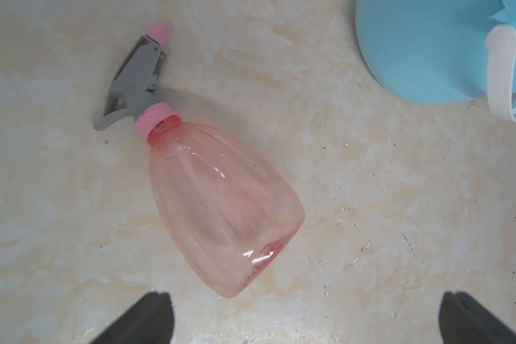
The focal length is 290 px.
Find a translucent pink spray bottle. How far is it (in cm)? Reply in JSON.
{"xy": [230, 208], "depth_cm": 18.9}
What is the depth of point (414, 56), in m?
0.250
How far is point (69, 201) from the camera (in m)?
0.219
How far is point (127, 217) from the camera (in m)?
0.232
